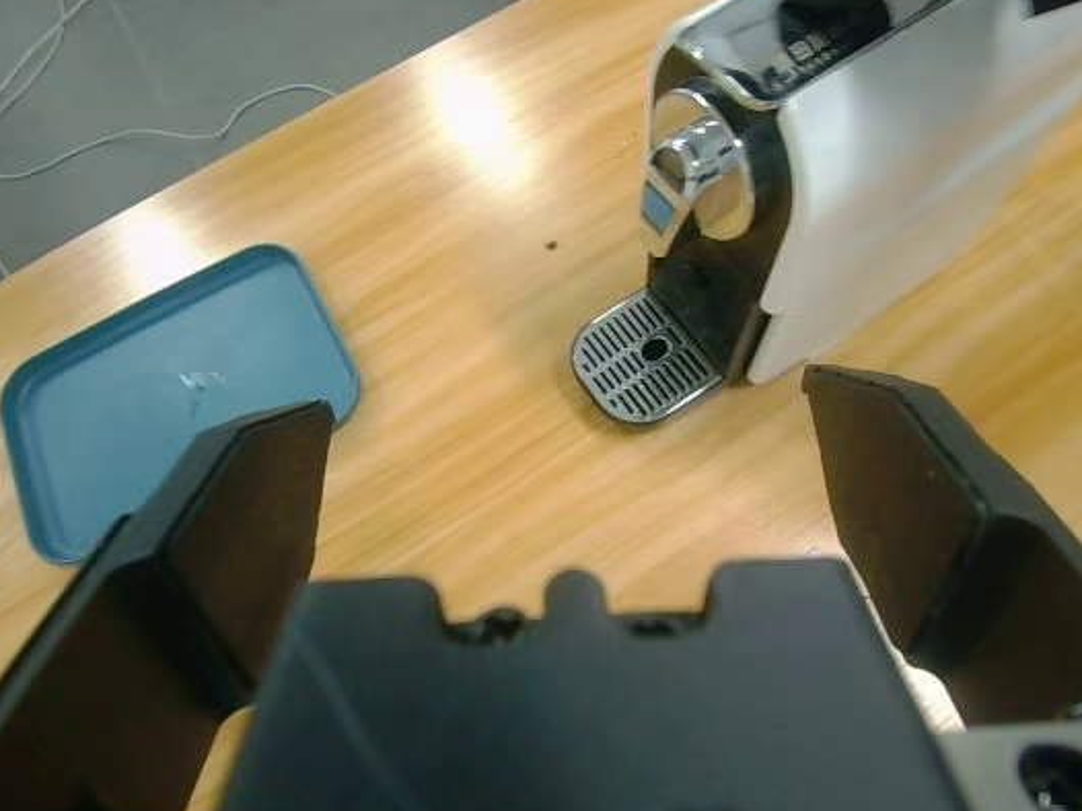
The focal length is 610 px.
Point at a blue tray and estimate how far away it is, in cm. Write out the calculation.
Pixel: (101, 410)
Edges: (15, 480), (328, 314)
Apparent span = sqrt((328 - 15)^2 + (480 - 314)^2) = 354 px
Real span: about 23.9 cm
Distance = focal length * real span / apparent span = 610 * 23.9 / 354 = 41.2 cm
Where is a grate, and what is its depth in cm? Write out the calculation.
Pixel: (636, 363)
Edges: (606, 310), (674, 413)
Apparent span = sqrt((674 - 606)^2 + (413 - 310)^2) = 123 px
Real span: about 8.4 cm
Distance = focal length * real span / apparent span = 610 * 8.4 / 123 = 41.7 cm
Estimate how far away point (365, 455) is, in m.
0.412
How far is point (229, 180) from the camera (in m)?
0.502
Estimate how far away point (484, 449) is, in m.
0.408
